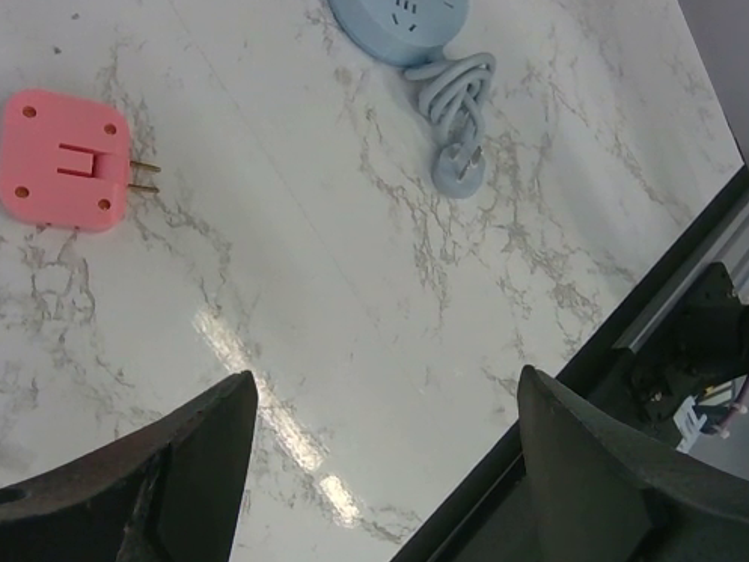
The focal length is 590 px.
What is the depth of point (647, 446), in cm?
9.5
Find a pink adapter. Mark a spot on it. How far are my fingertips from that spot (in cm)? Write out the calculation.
Where the fingertips would meet: at (385, 384), depth ~ 14.9 cm
Pink adapter: at (67, 161), depth ~ 29.0 cm
Forward = object depth - fingertip depth = 29.0 - 14.9 = 14.1 cm
Right of the fingertips ~ -15.9 cm
Down from the fingertips ~ -9.2 cm
Straight-line distance = sqrt(forward**2 + right**2 + down**2) = sqrt(14.1**2 + (-15.9)**2 + (-9.2)**2) = 23.2 cm
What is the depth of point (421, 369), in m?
0.412
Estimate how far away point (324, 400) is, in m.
0.372
